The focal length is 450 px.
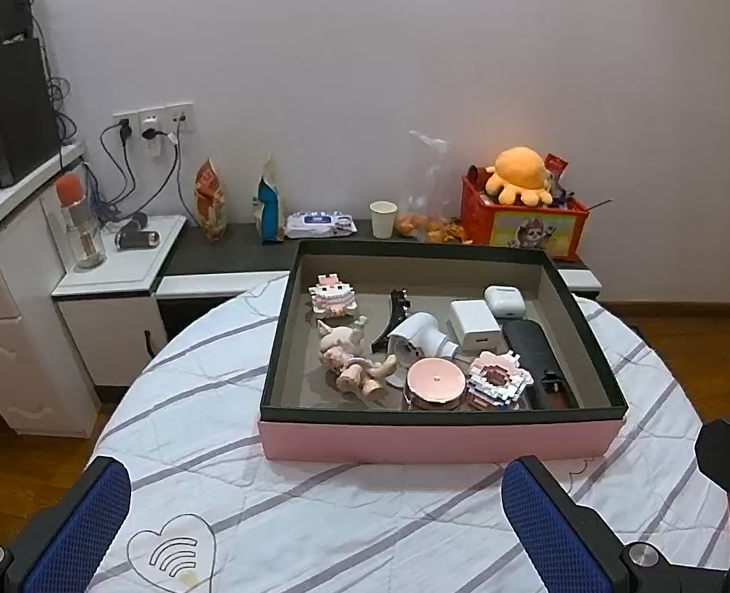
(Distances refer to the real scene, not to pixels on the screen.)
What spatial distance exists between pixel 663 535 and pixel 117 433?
46.1 cm

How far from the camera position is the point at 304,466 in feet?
1.035

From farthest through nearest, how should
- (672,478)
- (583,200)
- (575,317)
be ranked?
1. (583,200)
2. (575,317)
3. (672,478)

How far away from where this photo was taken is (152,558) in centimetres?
24.0

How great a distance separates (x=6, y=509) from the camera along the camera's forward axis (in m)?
0.866

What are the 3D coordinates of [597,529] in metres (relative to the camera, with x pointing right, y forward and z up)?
(0.050, 0.075, -0.046)

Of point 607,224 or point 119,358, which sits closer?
point 119,358

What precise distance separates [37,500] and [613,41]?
2174 mm

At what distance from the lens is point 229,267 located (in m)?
1.120

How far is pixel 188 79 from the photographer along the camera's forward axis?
1072 millimetres

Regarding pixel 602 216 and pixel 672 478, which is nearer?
pixel 672 478

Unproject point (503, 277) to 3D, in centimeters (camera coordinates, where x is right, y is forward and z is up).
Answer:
(15.8, 49.9, 2.3)

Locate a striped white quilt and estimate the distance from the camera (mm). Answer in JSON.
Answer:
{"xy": [359, 579], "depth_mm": 246}

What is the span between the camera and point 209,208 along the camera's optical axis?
1.182 m

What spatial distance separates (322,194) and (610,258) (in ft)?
3.554

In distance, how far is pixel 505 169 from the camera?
1.145 meters

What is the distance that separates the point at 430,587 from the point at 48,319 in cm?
111.9

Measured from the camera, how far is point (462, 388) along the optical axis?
0.317 meters
